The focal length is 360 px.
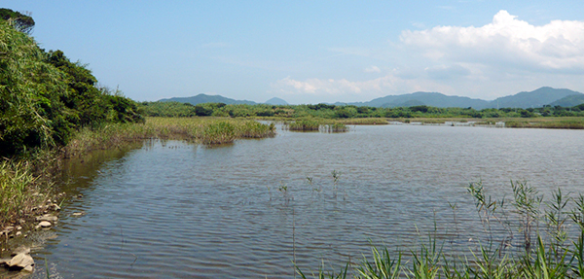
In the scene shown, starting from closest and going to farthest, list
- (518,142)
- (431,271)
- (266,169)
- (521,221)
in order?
(431,271) < (521,221) < (266,169) < (518,142)

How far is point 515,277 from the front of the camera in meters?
3.79

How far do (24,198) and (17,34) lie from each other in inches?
177

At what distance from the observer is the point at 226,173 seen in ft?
48.6

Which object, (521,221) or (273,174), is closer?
(521,221)

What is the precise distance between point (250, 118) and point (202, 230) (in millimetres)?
65165

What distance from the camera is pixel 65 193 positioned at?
34.9 ft

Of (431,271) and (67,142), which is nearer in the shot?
(431,271)

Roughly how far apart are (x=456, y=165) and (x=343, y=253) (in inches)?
495

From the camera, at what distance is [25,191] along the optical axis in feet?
28.1

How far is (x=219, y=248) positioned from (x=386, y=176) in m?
9.05

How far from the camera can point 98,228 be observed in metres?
7.69

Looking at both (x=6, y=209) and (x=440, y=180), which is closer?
(x=6, y=209)

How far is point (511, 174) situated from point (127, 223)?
14.1 meters

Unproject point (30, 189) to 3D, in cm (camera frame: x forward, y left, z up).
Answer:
(890, 642, -122)

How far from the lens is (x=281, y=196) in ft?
35.8

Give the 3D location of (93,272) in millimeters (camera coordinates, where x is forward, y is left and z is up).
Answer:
(5578, 3050, -2053)

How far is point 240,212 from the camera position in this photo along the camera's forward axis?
9258mm

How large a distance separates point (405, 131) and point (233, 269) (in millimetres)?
42644

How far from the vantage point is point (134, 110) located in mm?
30859

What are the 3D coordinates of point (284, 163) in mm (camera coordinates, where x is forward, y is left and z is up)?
(17609, 355, -1183)

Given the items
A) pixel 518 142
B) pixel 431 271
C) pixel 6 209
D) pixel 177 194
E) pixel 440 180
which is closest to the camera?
pixel 431 271

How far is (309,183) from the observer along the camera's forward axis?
42.5ft
